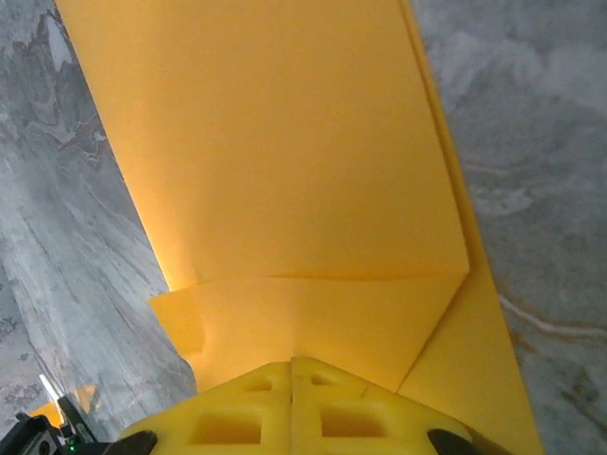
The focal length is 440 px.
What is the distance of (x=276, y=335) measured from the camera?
9.7 centimetres

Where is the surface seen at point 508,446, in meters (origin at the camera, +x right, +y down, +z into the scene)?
(0.028, 0.030, 0.061)

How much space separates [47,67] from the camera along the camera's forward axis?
16.4 centimetres

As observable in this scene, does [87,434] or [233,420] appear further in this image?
[87,434]

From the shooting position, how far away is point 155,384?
0.617ft

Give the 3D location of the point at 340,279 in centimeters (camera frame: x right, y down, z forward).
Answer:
(0.6, 0.9, 7.6)

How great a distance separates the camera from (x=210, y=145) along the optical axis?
0.307ft

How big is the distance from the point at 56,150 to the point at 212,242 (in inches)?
4.99

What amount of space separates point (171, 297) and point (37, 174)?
0.522 feet

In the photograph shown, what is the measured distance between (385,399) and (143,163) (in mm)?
89

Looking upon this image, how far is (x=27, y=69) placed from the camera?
0.612 feet

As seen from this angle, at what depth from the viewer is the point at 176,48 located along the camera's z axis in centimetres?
9.1

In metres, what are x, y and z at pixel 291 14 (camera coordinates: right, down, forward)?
(-0.002, -0.032, 0.065)

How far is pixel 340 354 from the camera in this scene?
8.3cm

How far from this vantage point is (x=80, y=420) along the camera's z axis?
446mm

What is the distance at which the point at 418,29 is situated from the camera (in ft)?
0.17

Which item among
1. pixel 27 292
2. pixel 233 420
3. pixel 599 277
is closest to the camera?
pixel 599 277

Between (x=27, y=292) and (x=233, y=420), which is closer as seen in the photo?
(x=233, y=420)

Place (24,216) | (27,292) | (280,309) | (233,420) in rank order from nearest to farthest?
(233,420) < (280,309) < (24,216) < (27,292)

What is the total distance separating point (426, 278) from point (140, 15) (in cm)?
8.5

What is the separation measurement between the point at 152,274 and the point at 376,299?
0.323ft

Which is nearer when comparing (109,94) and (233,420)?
(233,420)

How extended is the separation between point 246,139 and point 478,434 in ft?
0.20
